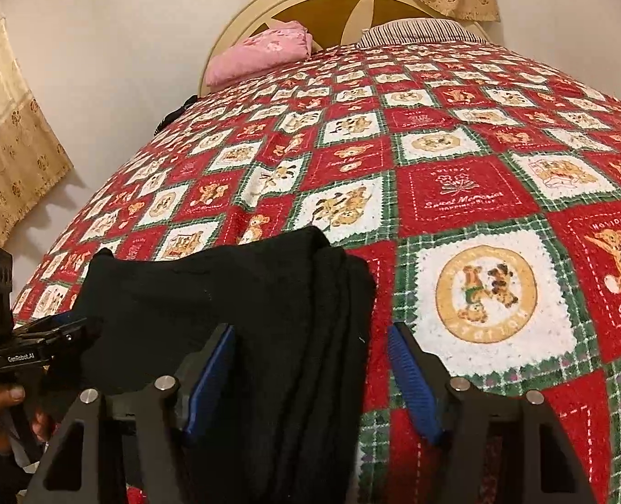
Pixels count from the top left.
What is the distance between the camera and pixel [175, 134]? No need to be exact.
The camera is 31 in from pixel [175, 134].
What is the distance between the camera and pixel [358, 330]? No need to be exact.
The camera is 4 in from pixel [358, 330].
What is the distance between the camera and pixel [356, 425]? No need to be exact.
The camera is 4 in from pixel [356, 425].
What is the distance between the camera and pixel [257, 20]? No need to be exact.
The camera is 49 in from pixel [257, 20].
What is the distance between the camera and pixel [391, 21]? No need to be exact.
The camera is 42 in from pixel [391, 21].
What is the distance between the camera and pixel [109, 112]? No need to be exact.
The camera is 55 in from pixel [109, 112].
